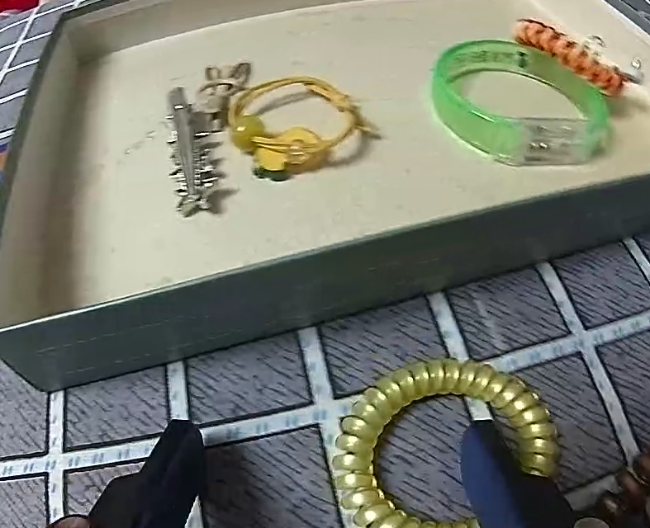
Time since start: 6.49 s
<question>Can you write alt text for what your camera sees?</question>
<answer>A shallow box holding a few small accessories sits on a checked cloth, with a coiled band between dark gripper fingers in front of it.</answer>
<question>What depth would a depth sensor at the camera report for point (x=541, y=107)? No need to be exact.</question>
<answer>It's 20 centimeters away.</answer>
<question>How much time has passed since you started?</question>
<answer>6.49 s have passed since the start.</answer>
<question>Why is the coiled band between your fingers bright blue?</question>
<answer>It isn't blue; it's yellowish gold.</answer>
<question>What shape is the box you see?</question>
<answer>Rectangular and shallow, with low sides</answer>
